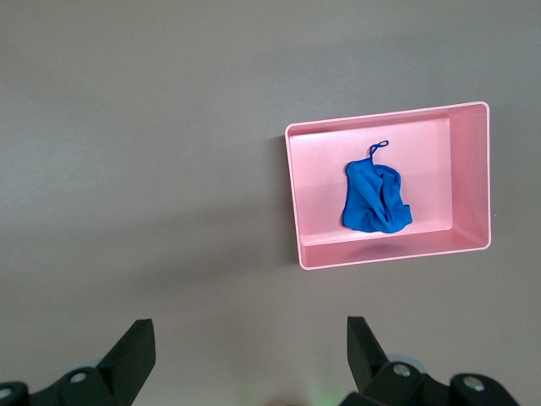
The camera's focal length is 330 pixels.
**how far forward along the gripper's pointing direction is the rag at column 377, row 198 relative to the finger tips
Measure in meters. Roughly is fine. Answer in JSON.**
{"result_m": 0.40}

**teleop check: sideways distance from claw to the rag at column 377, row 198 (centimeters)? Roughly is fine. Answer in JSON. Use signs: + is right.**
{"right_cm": 19}

